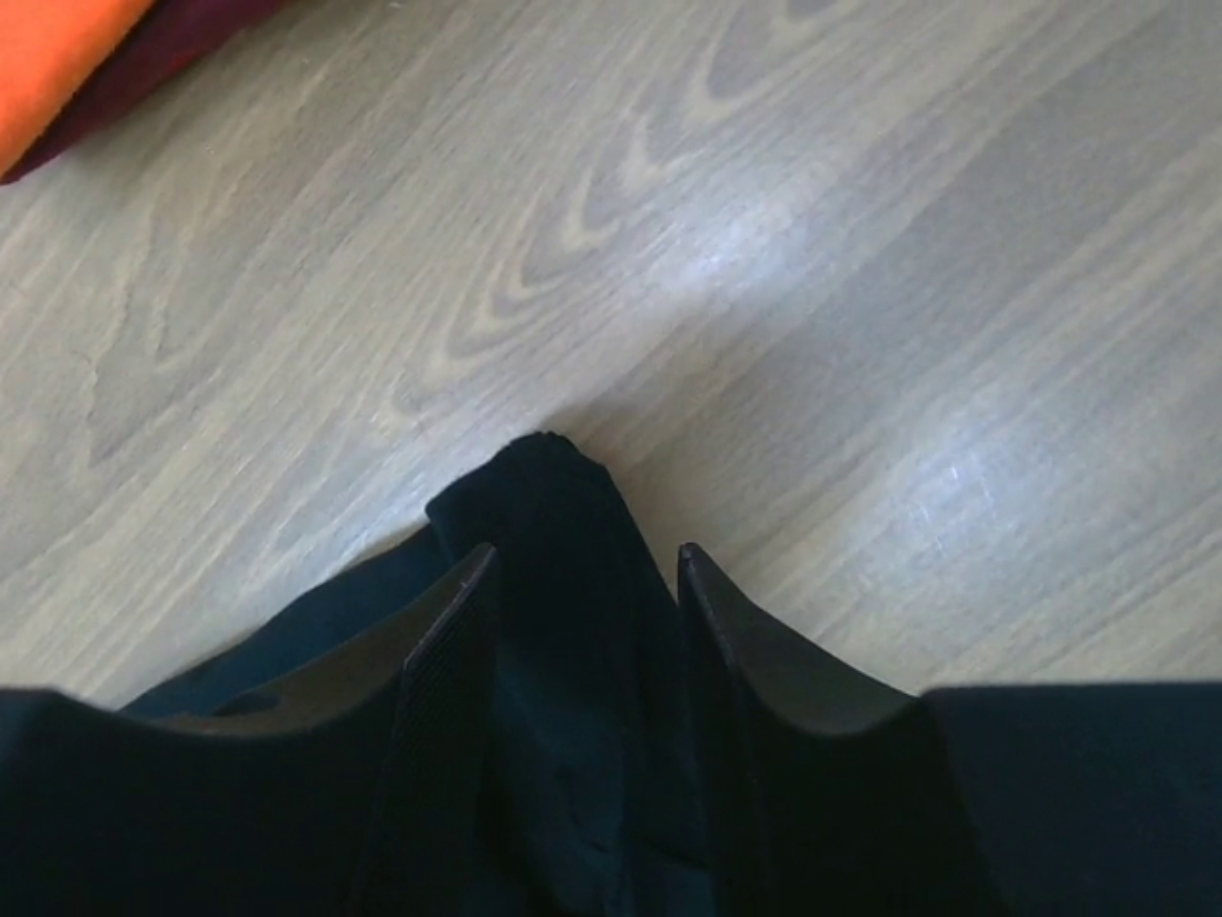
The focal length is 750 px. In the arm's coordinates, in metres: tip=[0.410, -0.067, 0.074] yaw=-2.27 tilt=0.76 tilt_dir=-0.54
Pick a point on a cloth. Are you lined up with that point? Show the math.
Cloth: pixel (180, 29)
Spot straight below the gripper: (622, 511)
Gap right in the picture ≈ -0.094 m
Gap up in the picture ≈ 0.115 m
Picture right, in the arm's axes = (cos(yaw), sin(yaw)) = (cos(-2.27), sin(-2.27)) = (-0.644, -0.765)
Picture up, in the arm's axes = (-sin(yaw), cos(yaw)) = (0.765, -0.644)
Move = gap right × picture right + gap up × picture up = -0.094 × (-0.644, -0.765) + 0.115 × (0.765, -0.644) = (0.149, -0.002) m
Goal = tip + move = (0.410, -0.067) + (0.149, -0.002) = (0.559, -0.069) m
Length of the move = √(0.149² + (-0.002)²) = 0.149 m
Lined up (within 0.02 m)? 0.149 ≥ 0.02, so no
